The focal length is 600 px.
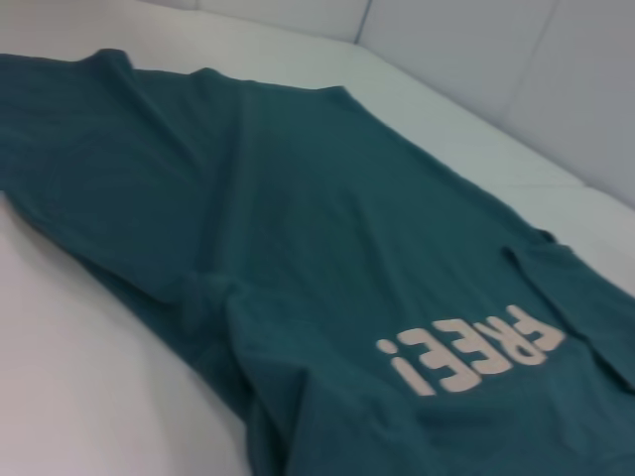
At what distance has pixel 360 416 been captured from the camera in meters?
0.29

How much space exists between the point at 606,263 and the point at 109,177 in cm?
51.2

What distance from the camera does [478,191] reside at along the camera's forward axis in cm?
69.7

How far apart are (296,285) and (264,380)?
130mm

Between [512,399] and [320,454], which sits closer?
[320,454]

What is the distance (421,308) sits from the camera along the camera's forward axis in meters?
0.44

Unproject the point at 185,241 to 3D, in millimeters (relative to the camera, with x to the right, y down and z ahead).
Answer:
(-85, 0, 409)

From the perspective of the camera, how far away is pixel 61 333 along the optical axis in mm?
305

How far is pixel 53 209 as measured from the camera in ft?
1.28

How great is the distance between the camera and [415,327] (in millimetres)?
414

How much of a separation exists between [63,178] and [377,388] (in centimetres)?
26.4

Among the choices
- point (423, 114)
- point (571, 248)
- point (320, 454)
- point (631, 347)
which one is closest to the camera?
point (320, 454)

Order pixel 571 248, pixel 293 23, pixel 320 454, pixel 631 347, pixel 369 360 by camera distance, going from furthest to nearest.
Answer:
pixel 293 23 → pixel 571 248 → pixel 631 347 → pixel 369 360 → pixel 320 454

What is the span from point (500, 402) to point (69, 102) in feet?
1.41

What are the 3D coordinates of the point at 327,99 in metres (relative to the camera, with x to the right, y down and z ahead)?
(0.023, -0.196, 0.834)

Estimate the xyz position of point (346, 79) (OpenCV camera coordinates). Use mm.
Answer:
(58, -264, 986)

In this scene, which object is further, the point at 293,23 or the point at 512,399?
the point at 293,23

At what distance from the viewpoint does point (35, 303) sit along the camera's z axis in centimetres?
31.6

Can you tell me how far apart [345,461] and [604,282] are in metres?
0.41

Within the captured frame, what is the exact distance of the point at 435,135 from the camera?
0.87m

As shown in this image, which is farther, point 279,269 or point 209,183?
point 209,183

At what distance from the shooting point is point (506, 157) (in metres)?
0.90

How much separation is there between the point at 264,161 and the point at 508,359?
0.28 metres
